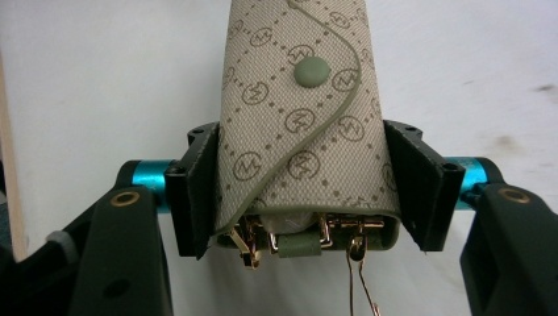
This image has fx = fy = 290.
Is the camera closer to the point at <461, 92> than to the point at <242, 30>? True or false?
False.

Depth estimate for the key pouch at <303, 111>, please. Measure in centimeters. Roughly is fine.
9 centimeters.

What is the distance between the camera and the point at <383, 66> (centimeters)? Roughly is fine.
16 centimeters.

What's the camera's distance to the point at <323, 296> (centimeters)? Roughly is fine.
11 centimeters.

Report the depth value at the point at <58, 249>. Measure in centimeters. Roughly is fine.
6 centimeters.

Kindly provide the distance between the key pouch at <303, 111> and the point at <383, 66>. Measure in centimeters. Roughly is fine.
10 centimeters.

